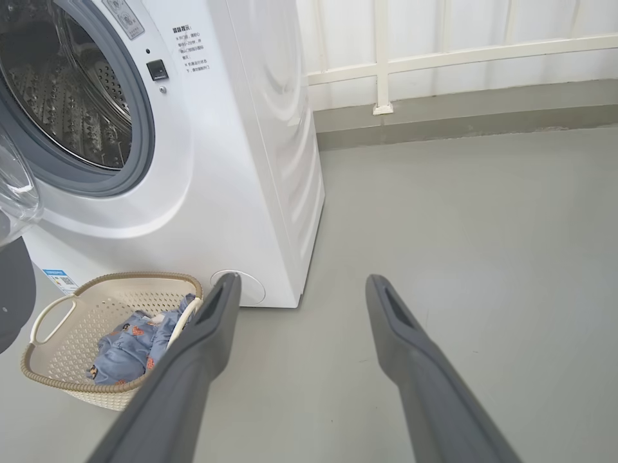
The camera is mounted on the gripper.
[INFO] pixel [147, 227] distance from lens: 54 centimeters
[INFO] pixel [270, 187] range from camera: 48 centimeters
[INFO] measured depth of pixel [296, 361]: 55 centimeters
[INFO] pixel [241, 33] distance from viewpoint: 38 centimeters
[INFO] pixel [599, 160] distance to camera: 85 centimeters
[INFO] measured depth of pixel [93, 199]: 54 centimeters
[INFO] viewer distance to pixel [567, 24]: 96 centimeters
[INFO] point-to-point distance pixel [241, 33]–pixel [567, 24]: 111 centimeters
